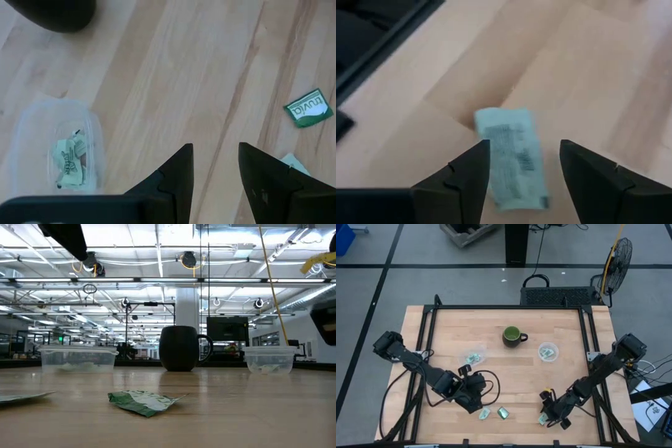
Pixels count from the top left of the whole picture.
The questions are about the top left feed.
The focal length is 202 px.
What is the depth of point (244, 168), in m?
0.095
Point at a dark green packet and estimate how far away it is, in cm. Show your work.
Location: (308, 109)
Endpoints: (292, 119), (326, 100)
Span in the image = √((326 − 292)² + (119 − 100)²) = 39 px
Physical span ≈ 5.0 cm
Distance from the camera = focal length × physical span / span in the image = 202 × 5.0 / 39 = 25.9 cm
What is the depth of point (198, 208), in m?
0.246
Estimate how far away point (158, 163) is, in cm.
26.2
